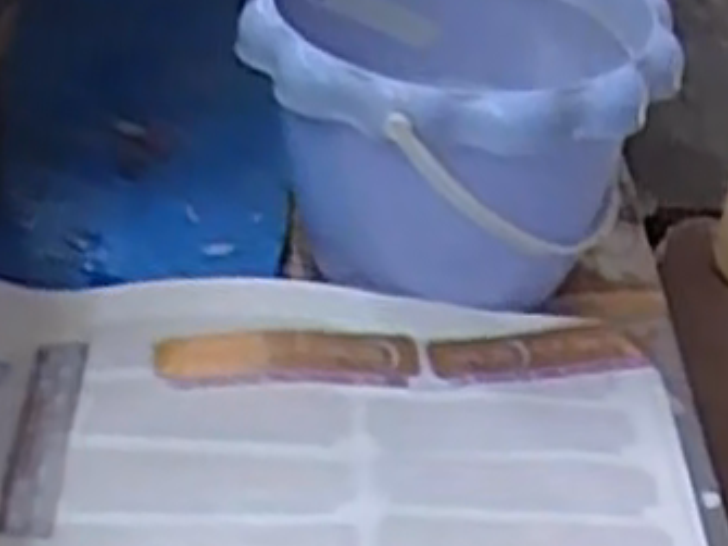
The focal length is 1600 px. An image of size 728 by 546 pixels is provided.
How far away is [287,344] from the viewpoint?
0.554m

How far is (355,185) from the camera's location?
0.564 metres

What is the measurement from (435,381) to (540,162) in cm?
8.9

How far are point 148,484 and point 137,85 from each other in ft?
0.791

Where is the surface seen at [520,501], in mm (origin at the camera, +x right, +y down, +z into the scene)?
(51, 75, 524)

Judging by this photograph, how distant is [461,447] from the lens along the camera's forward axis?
544 mm

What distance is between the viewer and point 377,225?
57.8 centimetres

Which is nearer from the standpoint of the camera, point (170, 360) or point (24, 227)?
point (170, 360)

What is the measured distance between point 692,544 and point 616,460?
0.044m

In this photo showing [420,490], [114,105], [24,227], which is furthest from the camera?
[114,105]

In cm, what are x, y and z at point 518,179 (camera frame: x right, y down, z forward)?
(5.1, -3.1, 52.8)

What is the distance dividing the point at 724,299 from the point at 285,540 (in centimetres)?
67.4

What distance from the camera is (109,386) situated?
540 millimetres

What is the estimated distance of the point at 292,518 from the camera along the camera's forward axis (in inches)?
20.09

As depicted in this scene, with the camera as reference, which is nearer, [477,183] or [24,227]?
[477,183]

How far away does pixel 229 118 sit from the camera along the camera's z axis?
0.720 meters

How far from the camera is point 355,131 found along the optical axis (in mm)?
529

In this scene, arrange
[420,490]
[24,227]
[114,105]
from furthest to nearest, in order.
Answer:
[114,105]
[24,227]
[420,490]

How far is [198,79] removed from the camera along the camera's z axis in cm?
72.9

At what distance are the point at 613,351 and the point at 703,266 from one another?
0.571 m

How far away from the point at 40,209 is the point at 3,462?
0.469 feet

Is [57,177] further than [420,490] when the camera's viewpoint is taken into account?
Yes

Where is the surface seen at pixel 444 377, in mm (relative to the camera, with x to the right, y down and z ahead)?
(28, 37, 565)
